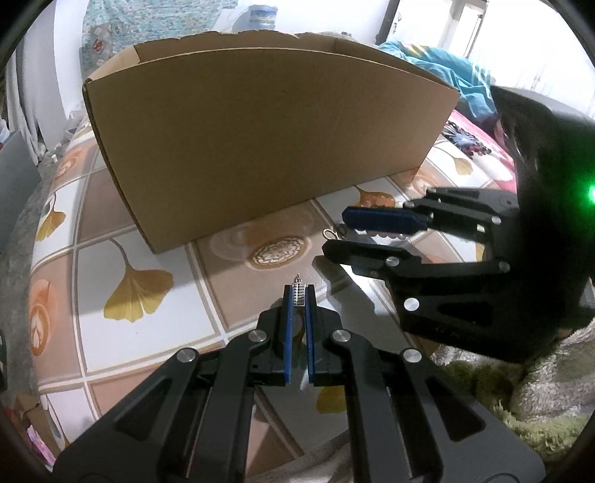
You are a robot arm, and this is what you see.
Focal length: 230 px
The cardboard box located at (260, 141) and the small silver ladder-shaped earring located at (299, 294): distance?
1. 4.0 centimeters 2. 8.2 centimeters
2

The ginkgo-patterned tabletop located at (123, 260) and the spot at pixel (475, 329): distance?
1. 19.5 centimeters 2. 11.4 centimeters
1

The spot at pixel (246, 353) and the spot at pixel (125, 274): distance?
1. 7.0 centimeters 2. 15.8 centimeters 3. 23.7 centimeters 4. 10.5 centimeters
4

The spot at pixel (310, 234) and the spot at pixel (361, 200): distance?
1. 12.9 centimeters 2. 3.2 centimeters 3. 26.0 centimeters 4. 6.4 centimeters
4

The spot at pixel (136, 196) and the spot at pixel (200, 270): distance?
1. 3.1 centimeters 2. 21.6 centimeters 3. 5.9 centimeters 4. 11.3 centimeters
3

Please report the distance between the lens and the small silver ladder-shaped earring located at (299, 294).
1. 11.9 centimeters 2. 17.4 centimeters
1

